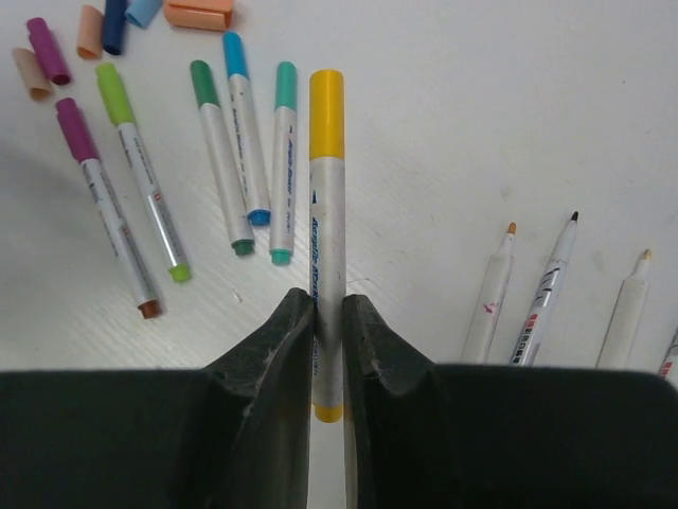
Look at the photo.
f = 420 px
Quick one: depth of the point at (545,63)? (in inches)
About 10.4 inches
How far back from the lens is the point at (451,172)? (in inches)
About 9.9 inches
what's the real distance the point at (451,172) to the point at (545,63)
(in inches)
About 3.9 inches
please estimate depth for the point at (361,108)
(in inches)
About 10.1 inches
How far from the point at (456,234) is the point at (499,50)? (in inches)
About 5.0 inches
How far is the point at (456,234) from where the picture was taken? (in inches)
About 9.6 inches
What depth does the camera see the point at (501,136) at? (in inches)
About 10.0 inches
